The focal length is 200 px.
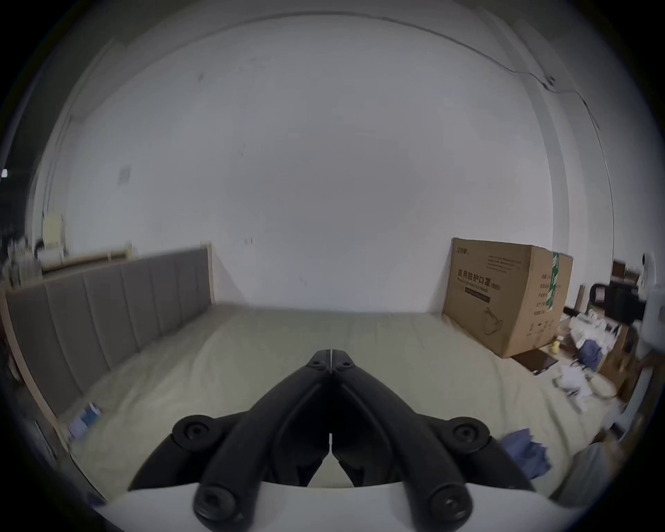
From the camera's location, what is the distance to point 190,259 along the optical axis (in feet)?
2.79

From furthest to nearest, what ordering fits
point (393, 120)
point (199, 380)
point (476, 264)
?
1. point (393, 120)
2. point (476, 264)
3. point (199, 380)

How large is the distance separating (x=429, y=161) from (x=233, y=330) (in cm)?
143.8

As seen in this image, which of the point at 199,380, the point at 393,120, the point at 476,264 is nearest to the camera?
the point at 199,380

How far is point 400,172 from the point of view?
1041mm

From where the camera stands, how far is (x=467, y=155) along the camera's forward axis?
3.323 feet

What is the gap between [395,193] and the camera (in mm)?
1062

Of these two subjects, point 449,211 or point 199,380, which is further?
point 449,211

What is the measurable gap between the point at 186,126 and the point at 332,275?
4.987 ft

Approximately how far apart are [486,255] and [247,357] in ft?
3.80

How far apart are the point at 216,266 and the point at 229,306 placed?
0.26m

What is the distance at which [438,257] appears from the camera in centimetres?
113.3

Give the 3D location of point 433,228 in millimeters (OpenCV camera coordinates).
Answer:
(623, -240, 1101)

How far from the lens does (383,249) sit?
1.11m

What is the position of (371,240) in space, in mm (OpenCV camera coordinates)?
(218, -151, 1104)

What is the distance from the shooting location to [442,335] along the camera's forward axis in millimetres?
848

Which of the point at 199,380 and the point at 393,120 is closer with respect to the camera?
the point at 199,380

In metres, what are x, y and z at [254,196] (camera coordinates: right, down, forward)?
(-0.455, -0.408, 1.040)

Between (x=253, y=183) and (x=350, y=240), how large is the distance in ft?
2.17

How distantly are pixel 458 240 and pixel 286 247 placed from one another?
3.437ft

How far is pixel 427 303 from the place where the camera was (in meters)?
1.18

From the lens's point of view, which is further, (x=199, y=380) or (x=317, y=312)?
(x=317, y=312)

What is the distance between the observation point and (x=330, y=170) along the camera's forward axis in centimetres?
103.3
